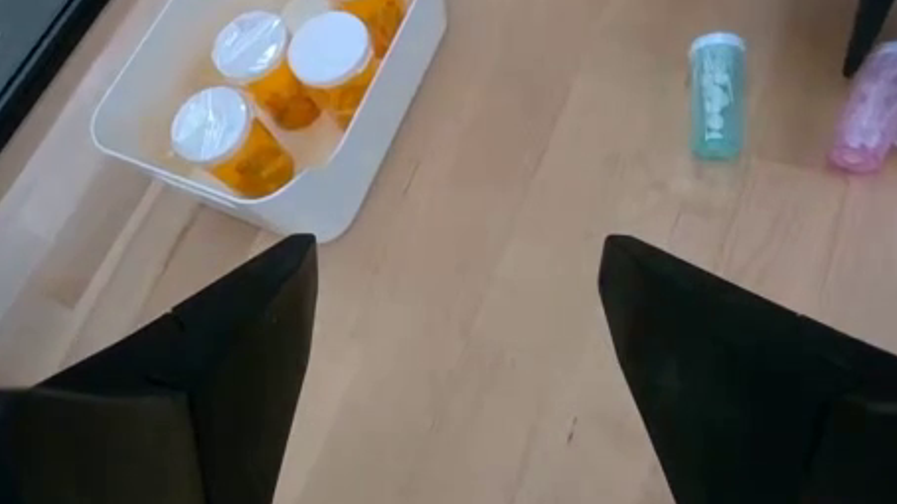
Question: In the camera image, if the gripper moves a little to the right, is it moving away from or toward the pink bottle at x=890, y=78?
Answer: Toward.

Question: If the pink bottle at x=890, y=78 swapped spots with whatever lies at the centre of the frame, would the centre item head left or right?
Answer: Right.

